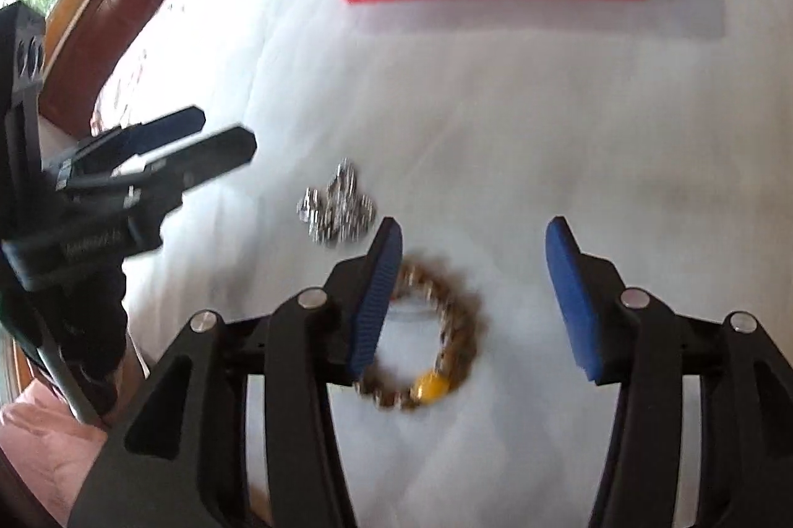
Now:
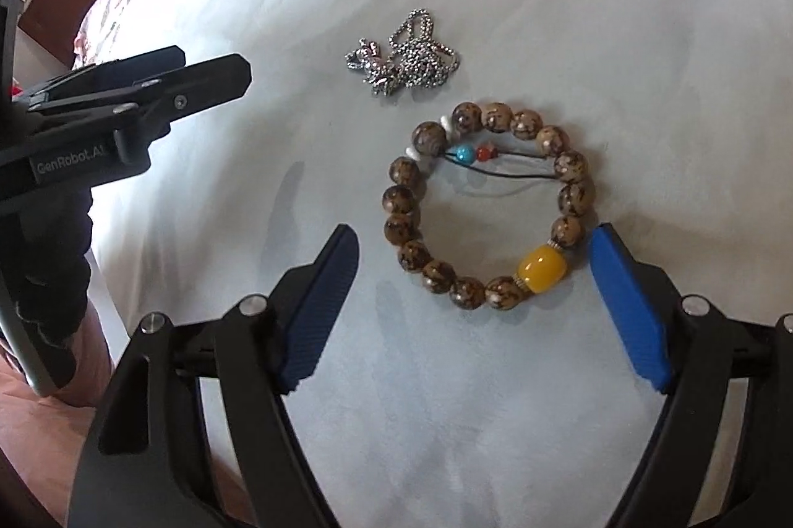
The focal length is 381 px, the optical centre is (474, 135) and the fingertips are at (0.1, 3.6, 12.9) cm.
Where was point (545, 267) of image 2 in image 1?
[432, 387]
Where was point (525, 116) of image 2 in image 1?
[415, 268]
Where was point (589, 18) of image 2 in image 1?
[479, 163]
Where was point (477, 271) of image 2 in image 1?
[390, 383]
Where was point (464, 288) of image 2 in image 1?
[379, 395]
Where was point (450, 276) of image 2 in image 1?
[370, 386]
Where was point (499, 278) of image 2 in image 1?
[401, 391]
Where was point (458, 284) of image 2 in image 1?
[376, 391]
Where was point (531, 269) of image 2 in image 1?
[422, 388]
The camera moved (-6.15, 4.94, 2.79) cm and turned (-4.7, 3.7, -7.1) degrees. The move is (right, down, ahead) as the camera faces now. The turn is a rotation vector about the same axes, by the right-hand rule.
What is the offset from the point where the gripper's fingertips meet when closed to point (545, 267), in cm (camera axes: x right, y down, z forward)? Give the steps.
Match in image 1: (432, 387)
Lens distortion: too large to triangulate
Depth by eye ≈ 11.1 cm
Right of the camera ≈ 2.2 cm
Down from the camera ≈ 4.1 cm
From the fingertips = (right, down, depth) − fingertips = (2.2, 4.1, 11.1) − (0.1, 3.6, 12.9) = (2.1, 0.5, -1.8) cm
Between the fingers? maybe
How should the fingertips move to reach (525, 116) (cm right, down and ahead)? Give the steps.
Match in image 1: (415, 268)
Lens distortion: small
Corrected for the turn = (415, 268) rotated by (4.7, -3.7, 7.1) degrees = (377, 226)
Disparity in x = 377 − 525 = -148 px
Pixels from centre = 377 − 474 = -97 px
Depth = (focal length × move right − pixels from centre × move ahead) / disparity = (381 × (-6.15) − (-97) × 2.79) / (-148) = (-2343.15 − (-270.63)) / (-148) = -2072.52 / (-148) = 14.0 cm
Right of the camera = (x − centre x) × depth / focal length = (525 − 474) × 14.0 / 381 = 1.9 cm
Down from the camera = (y − centre y) × depth / focal length = (116 − 135) × 14.0 / 381 = -0.7 cm
From the fingertips = (right, down, depth) − fingertips = (1.9, -0.7, 14.0) − (0.1, 3.6, 12.9) = (1.8, -4.3, 1.1) cm
Between the fingers? no
